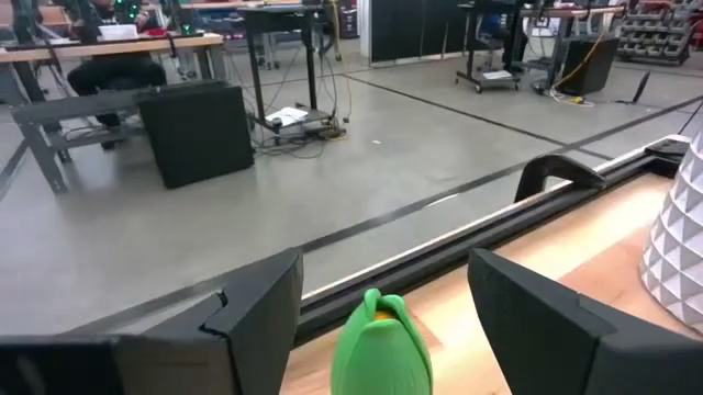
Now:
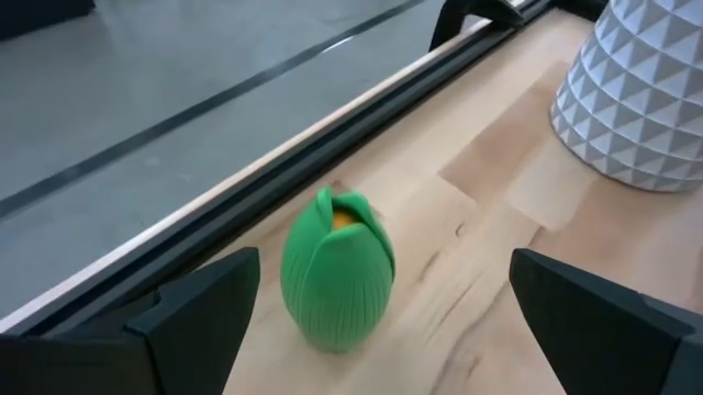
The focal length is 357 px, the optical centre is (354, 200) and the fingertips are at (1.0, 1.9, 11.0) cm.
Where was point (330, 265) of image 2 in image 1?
[368, 352]
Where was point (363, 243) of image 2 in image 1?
[396, 339]
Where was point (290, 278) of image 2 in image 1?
[336, 370]
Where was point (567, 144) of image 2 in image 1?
[661, 302]
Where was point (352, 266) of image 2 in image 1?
[385, 357]
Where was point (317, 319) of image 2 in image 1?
out of view
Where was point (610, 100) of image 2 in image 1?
[695, 257]
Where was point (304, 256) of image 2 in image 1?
[349, 344]
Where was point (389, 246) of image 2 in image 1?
[424, 351]
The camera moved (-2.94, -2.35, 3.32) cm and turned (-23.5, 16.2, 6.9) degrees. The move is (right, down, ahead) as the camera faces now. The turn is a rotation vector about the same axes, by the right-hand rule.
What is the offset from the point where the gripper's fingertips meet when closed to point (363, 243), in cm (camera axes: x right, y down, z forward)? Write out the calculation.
Same point in image 1: (396, 339)
Lens distortion: small
Without the rotation = (396, 339) rotated by (23.5, -16.2, -6.9) degrees = (301, 186)
Disparity in x = 301 - 363 = -62 px
Pixels from centre = 301 - 354 = -53 px
Depth = (focal length * move right - pixels from centre * move ahead) / disparity = (357 * (-2.94) - (-53) * 3.32) / (-62) = (-1049.58 - (-175.96)) / (-62) = -873.62 / (-62) = 14.1 cm
Right of the camera = (x - centre x) * depth / focal length = (363 - 354) * 14.1 / 357 = 0.4 cm
Down from the camera = (y - centre y) * depth / focal length = (243 - 200) * 14.1 / 357 = 1.7 cm
From the fingertips = (right, down, depth) - fingertips = (0.4, 1.7, 14.1) - (1.0, 1.9, 11.0) = (-0.6, -0.2, 3.1) cm
Would the fingertips close on that exact spot? no
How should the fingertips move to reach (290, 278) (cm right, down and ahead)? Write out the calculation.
Same point in image 1: (336, 370)
Lens distortion: small
Without the rotation = (336, 370) rotated by (23.5, -16.2, -6.9) degrees = (248, 222)
Disparity in y = 222 - 278 = -56 px
Pixels from centre = 222 - 200 = 22 px
Depth = (focal length * move down - pixels from centre * move ahead) / disparity = (357 * (-2.35) - 22 * 3.32) / (-56) = (-838.95 - 73.04) / (-56) = -911.99 / (-56) = 16.3 cm
Right of the camera = (x - centre x) * depth / focal length = (290 - 354) * 16.3 / 357 = -2.9 cm
Down from the camera = (y - centre y) * depth / focal length = (278 - 200) * 16.3 / 357 = 3.6 cm
From the fingertips = (right, down, depth) - fingertips = (-2.9, 3.6, 16.3) - (1.0, 1.9, 11.0) = (-3.9, 1.7, 5.3) cm
Would the fingertips close on that exact spot? no
